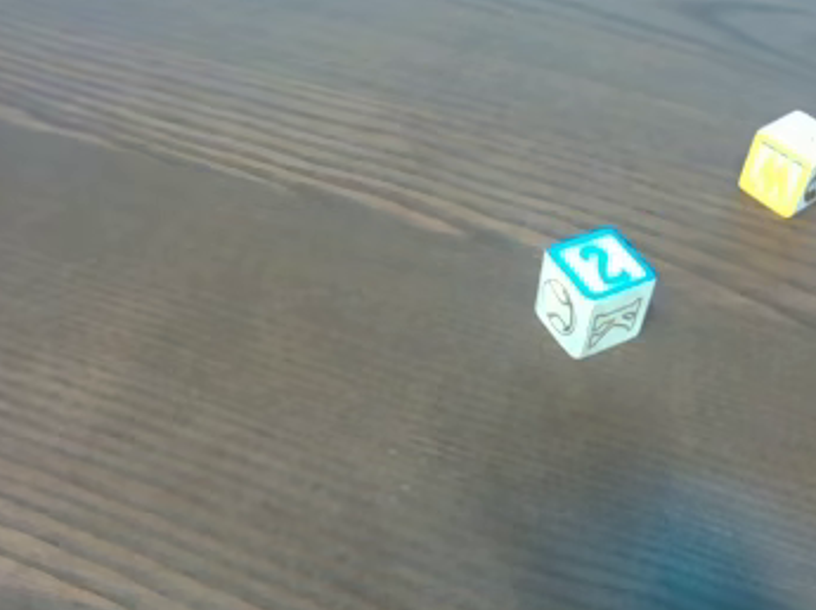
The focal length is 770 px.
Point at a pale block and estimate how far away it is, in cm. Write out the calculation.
Position in the image: (594, 275)
Endpoints: (537, 312), (650, 272)
Apparent size = sqrt((650 - 537)**2 + (312 - 272)**2) = 120 px
Real size ~ 4.3 cm
Distance from the camera = focal length * real size / apparent size = 770 * 4.3 / 120 = 27.6 cm
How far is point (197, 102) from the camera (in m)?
0.35
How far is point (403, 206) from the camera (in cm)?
32.0
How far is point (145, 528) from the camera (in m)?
0.22
